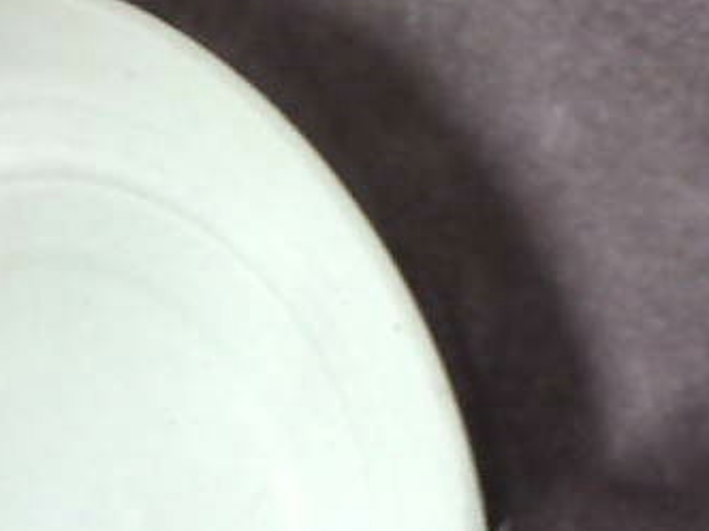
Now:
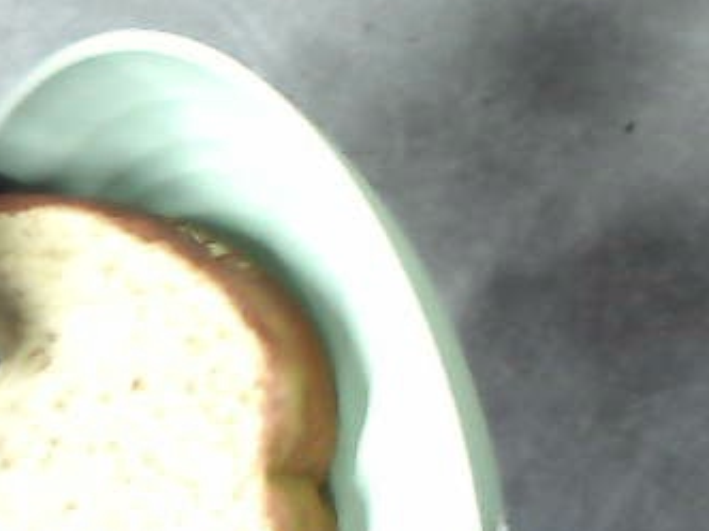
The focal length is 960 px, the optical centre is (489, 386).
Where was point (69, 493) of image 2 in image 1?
out of view
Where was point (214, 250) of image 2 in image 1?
out of view
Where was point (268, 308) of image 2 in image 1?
out of view
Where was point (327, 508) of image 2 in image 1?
out of view
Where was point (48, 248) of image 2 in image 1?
out of view
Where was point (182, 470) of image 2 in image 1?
out of view
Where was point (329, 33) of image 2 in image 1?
out of view
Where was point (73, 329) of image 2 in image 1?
out of view
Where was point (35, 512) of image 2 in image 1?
out of view
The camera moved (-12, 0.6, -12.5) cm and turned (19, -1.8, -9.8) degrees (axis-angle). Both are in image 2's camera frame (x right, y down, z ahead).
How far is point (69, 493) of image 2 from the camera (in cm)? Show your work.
In image 1: out of view, so can't triangulate
Depth by eye: about 18.1 cm
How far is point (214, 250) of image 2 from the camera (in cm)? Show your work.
In image 1: out of view, so can't triangulate
Depth by eye: about 17.6 cm
